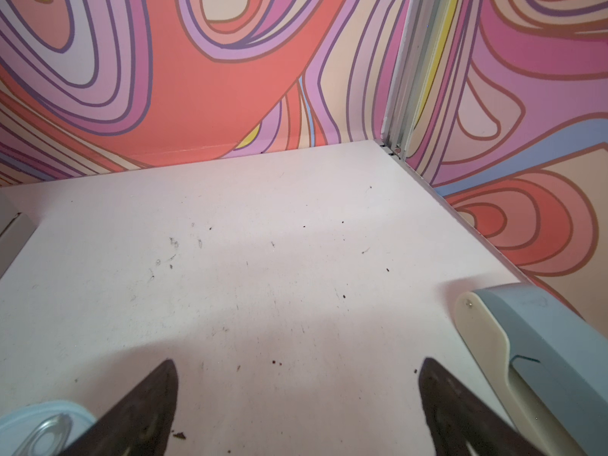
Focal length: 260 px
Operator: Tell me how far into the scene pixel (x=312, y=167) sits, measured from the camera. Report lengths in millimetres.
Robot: 365 mm
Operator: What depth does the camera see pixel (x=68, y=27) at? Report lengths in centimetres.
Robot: 28.2 cm
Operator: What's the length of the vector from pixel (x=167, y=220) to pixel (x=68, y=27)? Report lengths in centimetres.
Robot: 23.8 cm
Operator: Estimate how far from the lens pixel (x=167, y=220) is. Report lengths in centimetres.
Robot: 28.0 cm
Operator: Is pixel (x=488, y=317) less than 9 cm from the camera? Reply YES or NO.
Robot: NO
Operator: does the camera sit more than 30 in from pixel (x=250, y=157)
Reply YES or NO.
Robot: NO
